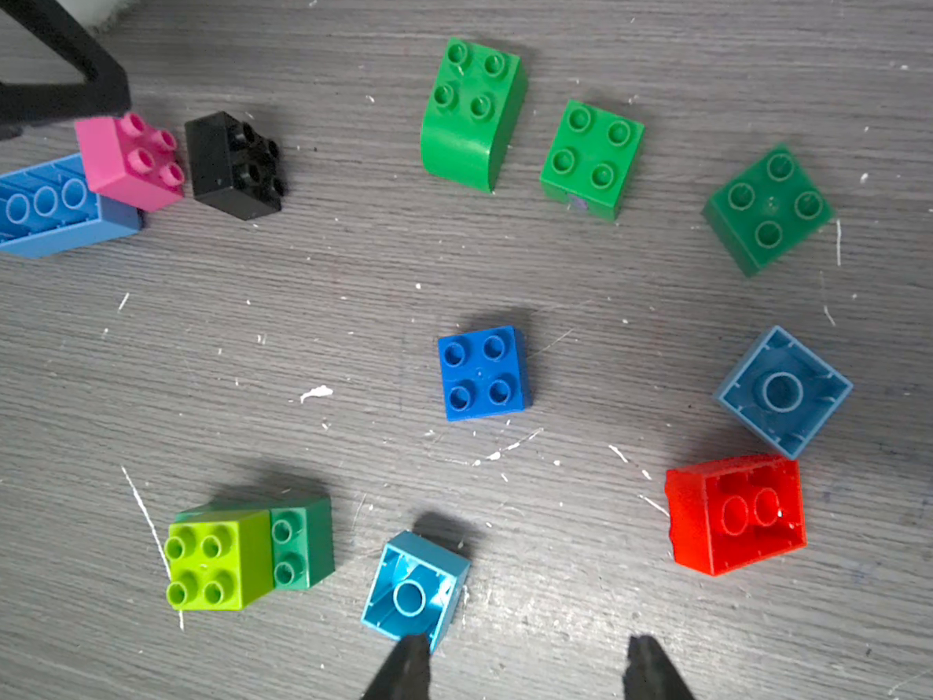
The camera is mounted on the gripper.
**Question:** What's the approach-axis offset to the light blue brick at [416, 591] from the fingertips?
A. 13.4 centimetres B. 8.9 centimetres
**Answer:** B.

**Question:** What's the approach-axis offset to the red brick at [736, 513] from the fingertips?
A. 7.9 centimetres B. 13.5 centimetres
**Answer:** A.

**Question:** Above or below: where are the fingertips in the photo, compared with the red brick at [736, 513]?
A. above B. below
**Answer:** B.

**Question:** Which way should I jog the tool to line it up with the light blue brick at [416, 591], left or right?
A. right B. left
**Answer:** B.

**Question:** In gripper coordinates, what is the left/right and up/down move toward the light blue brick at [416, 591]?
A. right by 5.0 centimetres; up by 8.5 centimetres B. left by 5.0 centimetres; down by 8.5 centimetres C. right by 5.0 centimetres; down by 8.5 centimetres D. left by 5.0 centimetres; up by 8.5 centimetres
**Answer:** B.

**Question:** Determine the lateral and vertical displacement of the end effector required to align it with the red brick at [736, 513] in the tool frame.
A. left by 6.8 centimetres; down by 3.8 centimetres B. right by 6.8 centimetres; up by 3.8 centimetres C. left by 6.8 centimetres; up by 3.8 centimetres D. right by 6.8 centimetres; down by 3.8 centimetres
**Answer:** D.

